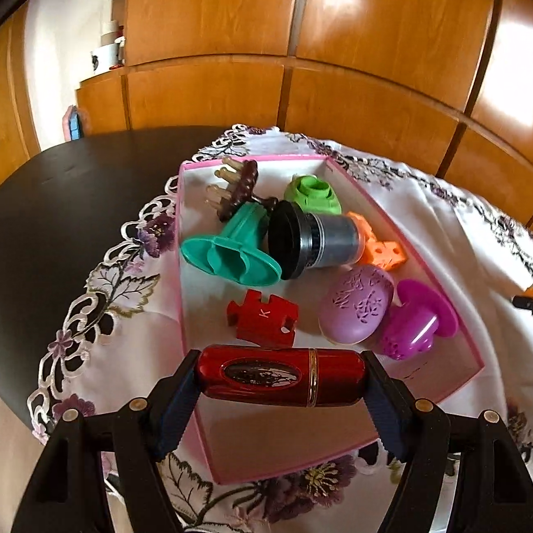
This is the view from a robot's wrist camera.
(1) In terms of the image's left and right, which way does the glossy red cylindrical case seen at (297, 376) go to reach the embroidered white cloth seen at (116, 339)?
Options: right | left
Solution: left
(2) To get the lilac oval case seen at (354, 305) over to the embroidered white cloth seen at (116, 339), would it have to go right or left in the image?
Options: left | right
Solution: left
(3) Is the lilac oval case seen at (354, 305) too wide to grasp if the fingers open to 2 centimeters?
Options: No | Yes
Solution: Yes
(4) Answer farther or closer: relative to the camera, which way must the glossy red cylindrical case seen at (297, 376) move to reach the lilac oval case seen at (354, 305)?
Options: closer | farther
Solution: farther
(5) Imagine the robot picked up the embroidered white cloth seen at (116, 339) and placed it at the glossy red cylindrical case seen at (297, 376). Would it have moved the object closer to the camera or farther from the camera?
Options: farther | closer
Solution: closer
